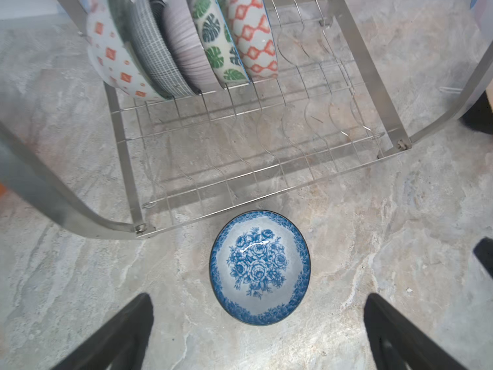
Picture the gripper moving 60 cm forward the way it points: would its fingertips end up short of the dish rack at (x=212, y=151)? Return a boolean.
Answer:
false
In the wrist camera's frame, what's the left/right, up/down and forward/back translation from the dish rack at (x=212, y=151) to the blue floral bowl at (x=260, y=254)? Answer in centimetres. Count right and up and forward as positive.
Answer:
[7.4, -13.6, -3.2]
